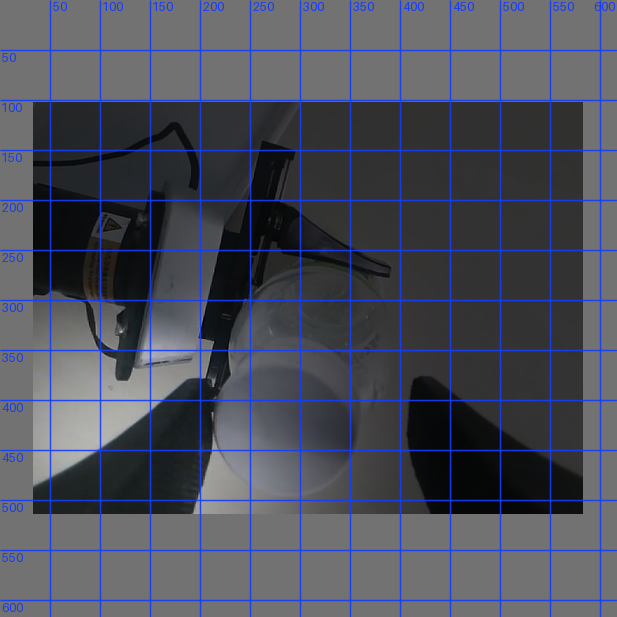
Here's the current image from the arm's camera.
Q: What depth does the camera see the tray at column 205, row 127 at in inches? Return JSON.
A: {"result_in": 13.7}
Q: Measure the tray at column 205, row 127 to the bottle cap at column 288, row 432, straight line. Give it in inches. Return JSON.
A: {"result_in": 11.9}
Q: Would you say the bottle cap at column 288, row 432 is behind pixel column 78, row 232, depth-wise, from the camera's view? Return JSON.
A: {"result": false}
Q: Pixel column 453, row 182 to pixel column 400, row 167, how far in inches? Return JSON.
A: {"result_in": 1.7}
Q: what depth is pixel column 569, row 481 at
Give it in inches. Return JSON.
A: {"result_in": 2.7}
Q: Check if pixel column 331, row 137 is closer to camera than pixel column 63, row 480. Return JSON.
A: {"result": false}
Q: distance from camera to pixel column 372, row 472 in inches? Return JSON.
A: {"result_in": 13.2}
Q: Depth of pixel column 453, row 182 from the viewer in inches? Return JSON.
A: {"result_in": 13.2}
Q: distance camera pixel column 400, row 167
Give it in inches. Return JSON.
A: {"result_in": 13.4}
